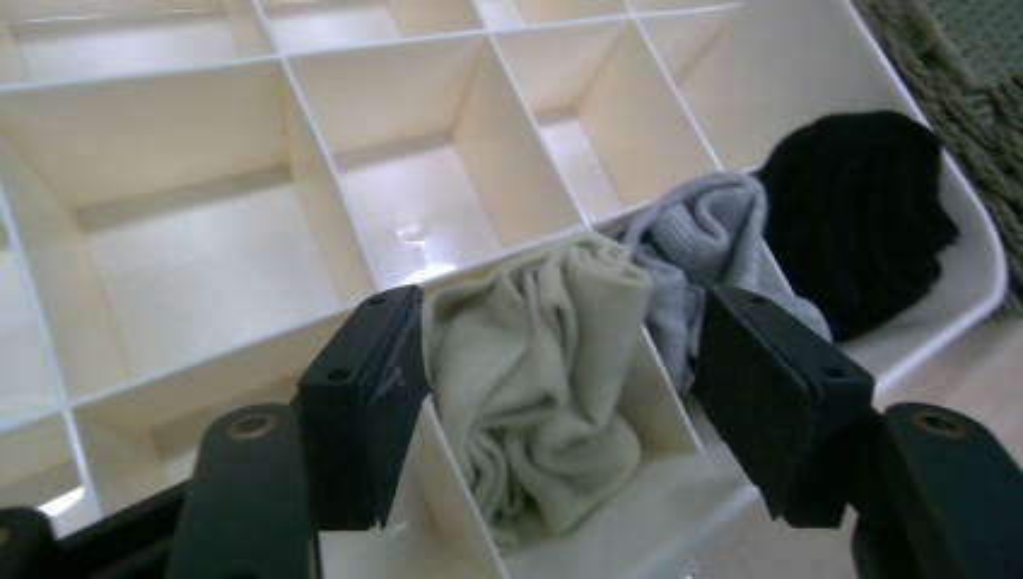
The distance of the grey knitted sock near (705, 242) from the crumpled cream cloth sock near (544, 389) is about 6 cm.
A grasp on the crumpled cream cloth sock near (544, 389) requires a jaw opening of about 4 cm.
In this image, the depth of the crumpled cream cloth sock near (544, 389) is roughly 11 cm.
